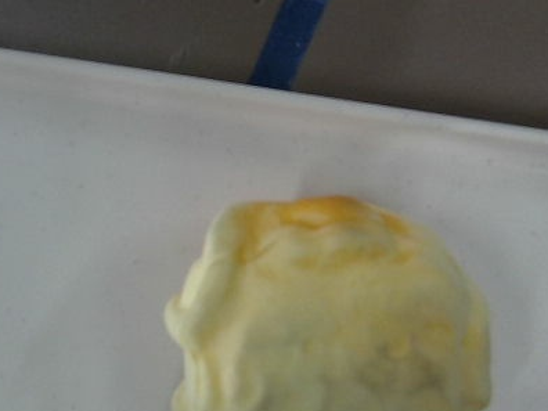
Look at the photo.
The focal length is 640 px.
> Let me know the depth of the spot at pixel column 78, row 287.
approx. 16.2 cm
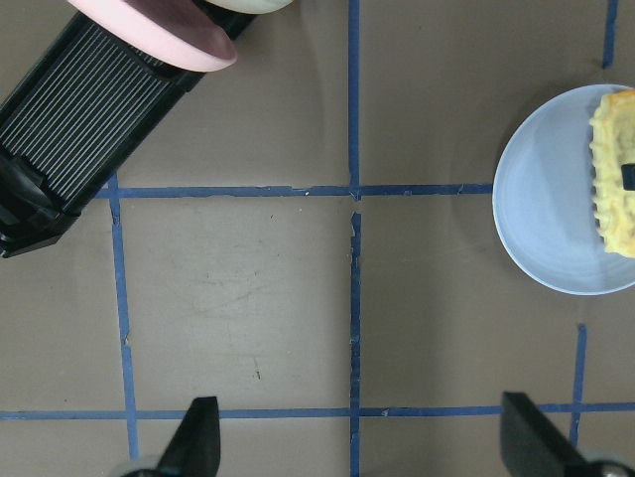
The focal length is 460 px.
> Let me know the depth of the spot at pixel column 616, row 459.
approx. 51.7 cm
